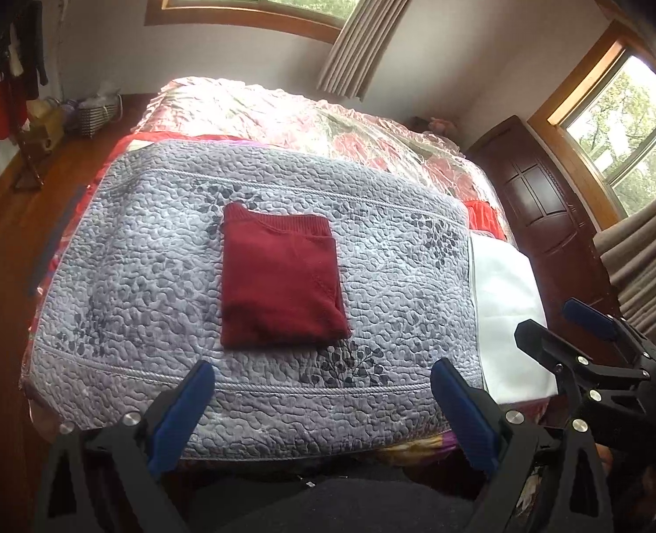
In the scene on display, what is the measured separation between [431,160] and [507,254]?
30.77 inches

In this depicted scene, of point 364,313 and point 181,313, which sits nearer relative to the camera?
point 181,313

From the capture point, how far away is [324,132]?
1251mm

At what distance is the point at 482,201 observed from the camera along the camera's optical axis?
119.3 cm

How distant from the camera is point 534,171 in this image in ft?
3.984

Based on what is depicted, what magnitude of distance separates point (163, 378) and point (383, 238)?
60.1 centimetres

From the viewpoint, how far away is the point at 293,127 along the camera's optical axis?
1.196 metres

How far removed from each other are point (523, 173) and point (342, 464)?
1.757 meters

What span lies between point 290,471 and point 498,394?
1.948 ft

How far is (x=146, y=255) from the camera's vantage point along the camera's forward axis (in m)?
0.464

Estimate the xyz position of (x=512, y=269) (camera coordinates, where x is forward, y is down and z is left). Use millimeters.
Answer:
(832, 0, -682)

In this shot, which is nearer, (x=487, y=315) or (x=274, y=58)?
(x=487, y=315)

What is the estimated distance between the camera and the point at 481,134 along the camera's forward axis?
170.5 cm

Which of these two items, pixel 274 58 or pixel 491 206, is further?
pixel 274 58

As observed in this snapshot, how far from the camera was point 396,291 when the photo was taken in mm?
637

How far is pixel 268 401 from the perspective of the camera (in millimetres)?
445

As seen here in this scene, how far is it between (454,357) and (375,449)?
0.305 metres

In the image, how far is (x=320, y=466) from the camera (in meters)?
0.481

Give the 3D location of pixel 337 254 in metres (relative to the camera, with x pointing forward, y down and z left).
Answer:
(0.635, -0.029, -0.022)

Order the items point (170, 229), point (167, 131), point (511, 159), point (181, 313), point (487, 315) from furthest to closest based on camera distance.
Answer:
point (511, 159) > point (167, 131) > point (487, 315) > point (170, 229) > point (181, 313)

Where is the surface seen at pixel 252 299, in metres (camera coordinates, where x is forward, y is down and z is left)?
(0.470, 0.058, 0.135)

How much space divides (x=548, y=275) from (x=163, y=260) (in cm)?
157.8

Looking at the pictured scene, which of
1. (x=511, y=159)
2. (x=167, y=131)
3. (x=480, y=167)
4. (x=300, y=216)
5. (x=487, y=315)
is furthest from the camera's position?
(x=480, y=167)
